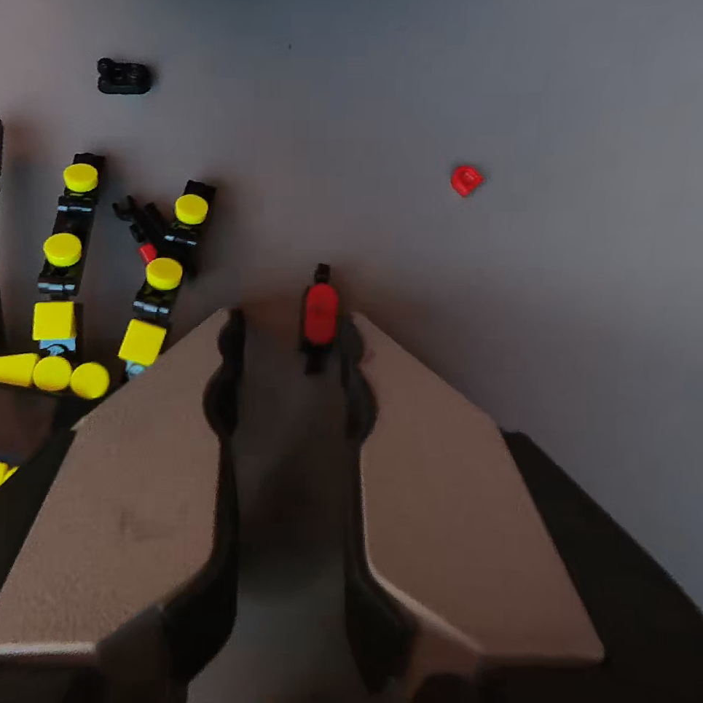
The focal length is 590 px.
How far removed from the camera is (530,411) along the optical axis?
16.7cm

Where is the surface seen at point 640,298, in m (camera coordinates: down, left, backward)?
(-0.015, -0.085, -0.185)

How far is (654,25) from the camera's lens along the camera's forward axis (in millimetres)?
217

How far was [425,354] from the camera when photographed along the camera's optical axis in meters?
0.164

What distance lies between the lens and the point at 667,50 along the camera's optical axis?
21.5 centimetres

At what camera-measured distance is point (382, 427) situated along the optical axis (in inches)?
3.75

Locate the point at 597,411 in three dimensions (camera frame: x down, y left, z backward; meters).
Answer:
(0.018, -0.068, -0.171)

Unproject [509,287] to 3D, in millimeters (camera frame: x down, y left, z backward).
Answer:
(-18, -45, -176)

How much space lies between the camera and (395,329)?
164 millimetres

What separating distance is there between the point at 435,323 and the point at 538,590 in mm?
102

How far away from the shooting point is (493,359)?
16.9 centimetres

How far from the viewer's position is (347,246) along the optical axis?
0.168m

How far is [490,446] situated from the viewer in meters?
0.093
